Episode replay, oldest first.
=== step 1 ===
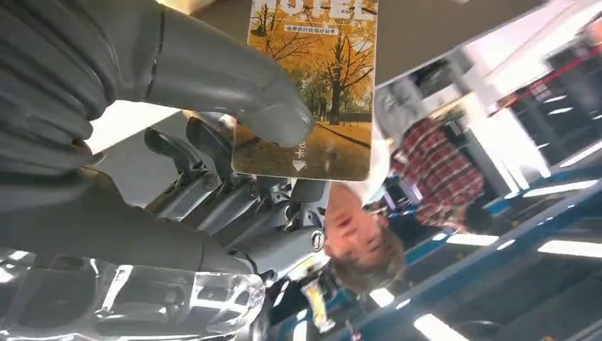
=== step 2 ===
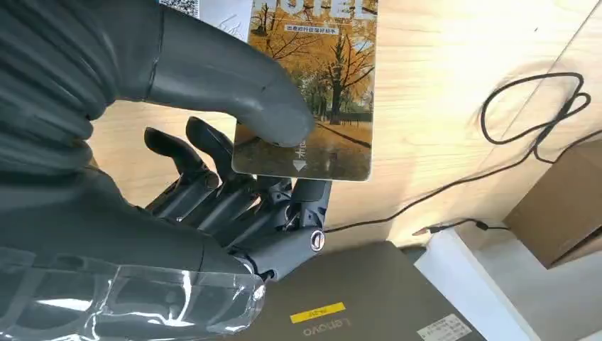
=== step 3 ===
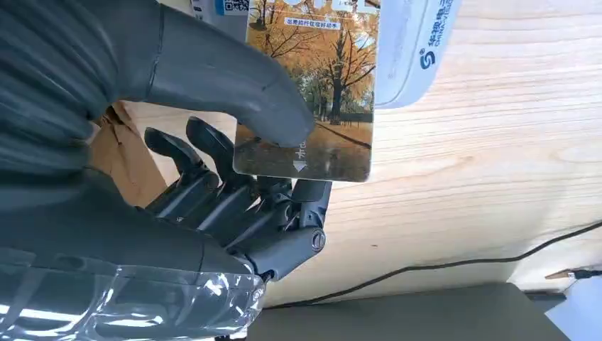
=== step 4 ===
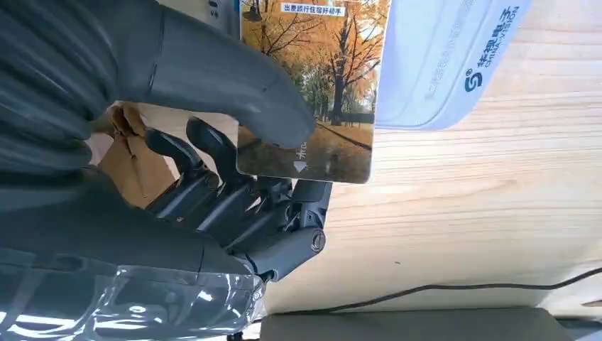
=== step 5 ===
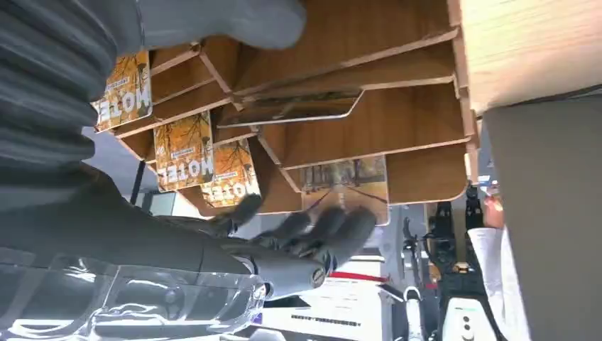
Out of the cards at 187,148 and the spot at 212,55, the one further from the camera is the cards at 187,148.
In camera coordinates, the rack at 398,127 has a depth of 15.5 centimeters.
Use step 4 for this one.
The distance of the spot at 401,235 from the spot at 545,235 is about 12.9 centimeters.
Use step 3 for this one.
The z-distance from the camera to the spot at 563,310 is 46.4 centimeters.
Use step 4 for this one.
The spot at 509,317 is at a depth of 36.2 centimeters.
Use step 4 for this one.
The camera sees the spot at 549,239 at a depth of 27.4 centimeters.
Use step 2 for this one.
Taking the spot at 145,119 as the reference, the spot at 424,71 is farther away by 4.9 centimeters.
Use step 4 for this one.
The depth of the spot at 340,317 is 37.6 centimeters.
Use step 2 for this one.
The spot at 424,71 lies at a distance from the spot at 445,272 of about 42.7 centimeters.
